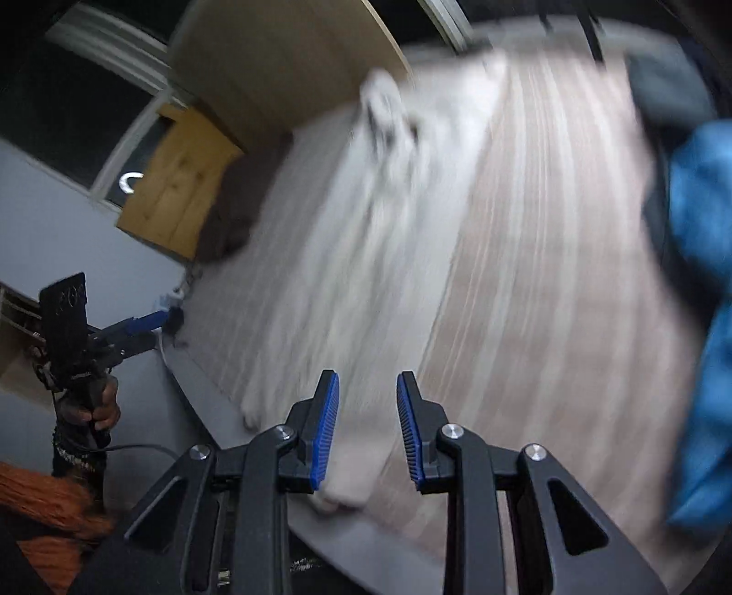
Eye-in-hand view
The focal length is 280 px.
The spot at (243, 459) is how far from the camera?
Looks like 6.8 centimetres.
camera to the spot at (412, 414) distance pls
The depth is 8.8 centimetres.
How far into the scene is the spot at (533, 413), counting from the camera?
I'd say 14.9 centimetres.
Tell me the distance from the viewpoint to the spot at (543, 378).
That's 15.4 centimetres.
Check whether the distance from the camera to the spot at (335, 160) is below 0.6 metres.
yes
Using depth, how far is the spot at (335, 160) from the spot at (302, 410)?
About 39.6 centimetres apart.
